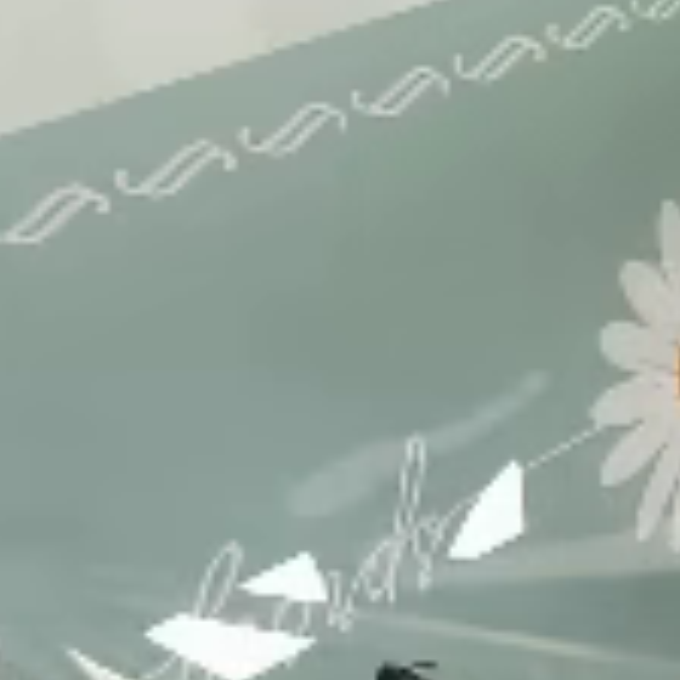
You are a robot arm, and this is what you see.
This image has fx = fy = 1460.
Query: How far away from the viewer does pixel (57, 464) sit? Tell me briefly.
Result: Maybe 31.9 centimetres.
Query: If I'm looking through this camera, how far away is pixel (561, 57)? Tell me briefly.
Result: Maybe 41.1 centimetres.
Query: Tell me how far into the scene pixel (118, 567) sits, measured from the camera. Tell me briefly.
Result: Maybe 33.4 centimetres.
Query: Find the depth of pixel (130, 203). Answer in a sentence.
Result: Pixel (130, 203) sits about 32.4 centimetres away.
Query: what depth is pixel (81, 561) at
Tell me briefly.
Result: 32.7 centimetres, roughly.
